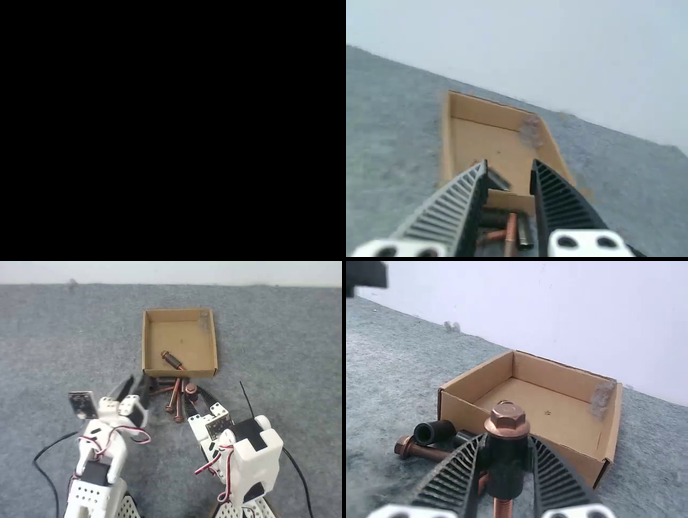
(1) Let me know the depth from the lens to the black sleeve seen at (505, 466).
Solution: 11.0 centimeters or so.
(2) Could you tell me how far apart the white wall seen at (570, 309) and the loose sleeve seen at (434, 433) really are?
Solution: I get 30.9 centimeters.
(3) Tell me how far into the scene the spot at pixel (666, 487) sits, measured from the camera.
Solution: 21.5 centimeters.
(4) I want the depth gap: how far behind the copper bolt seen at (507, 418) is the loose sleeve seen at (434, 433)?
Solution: 8.6 centimeters farther.
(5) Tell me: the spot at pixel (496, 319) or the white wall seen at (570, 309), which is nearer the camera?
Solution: The white wall seen at (570, 309) is nearer the lens.
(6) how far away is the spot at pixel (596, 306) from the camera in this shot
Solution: Close to 38.5 centimeters.
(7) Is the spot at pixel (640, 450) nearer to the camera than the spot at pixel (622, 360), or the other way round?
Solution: The spot at pixel (640, 450) is closer to the camera.
